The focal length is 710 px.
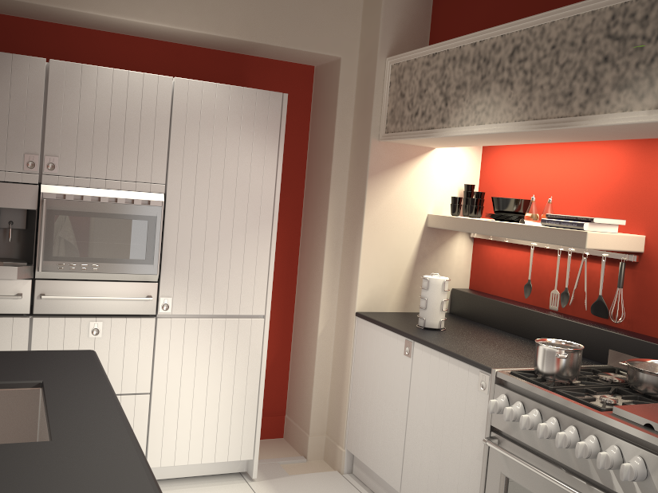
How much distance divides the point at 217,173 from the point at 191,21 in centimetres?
92

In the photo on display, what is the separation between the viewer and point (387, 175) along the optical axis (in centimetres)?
436

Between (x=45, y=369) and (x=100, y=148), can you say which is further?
(x=100, y=148)

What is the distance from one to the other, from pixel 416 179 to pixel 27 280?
7.65ft

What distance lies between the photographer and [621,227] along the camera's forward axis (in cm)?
356

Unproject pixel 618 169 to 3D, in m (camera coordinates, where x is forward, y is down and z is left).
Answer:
(3.59, -0.39, -1.47)

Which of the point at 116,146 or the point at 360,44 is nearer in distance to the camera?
the point at 116,146

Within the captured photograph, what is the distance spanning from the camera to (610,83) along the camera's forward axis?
268 centimetres

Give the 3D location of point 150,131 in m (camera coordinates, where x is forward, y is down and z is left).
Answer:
(3.71, -0.61, 0.94)

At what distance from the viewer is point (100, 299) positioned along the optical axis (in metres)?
3.65

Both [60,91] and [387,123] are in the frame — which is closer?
[60,91]

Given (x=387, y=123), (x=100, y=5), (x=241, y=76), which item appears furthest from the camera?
(x=241, y=76)

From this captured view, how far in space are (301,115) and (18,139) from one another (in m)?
1.96

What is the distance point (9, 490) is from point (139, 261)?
2.29 meters

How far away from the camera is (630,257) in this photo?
3.46m

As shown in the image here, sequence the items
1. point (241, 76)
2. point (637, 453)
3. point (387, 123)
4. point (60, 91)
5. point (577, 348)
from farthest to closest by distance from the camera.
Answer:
point (241, 76) → point (387, 123) → point (60, 91) → point (577, 348) → point (637, 453)

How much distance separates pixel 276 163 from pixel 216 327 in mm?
987

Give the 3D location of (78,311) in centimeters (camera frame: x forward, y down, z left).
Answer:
(366, 33, 130)

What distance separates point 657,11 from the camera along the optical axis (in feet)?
8.19

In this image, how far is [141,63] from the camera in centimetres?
437

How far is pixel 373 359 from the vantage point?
4.14 metres

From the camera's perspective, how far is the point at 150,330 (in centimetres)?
383

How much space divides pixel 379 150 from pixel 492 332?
128cm
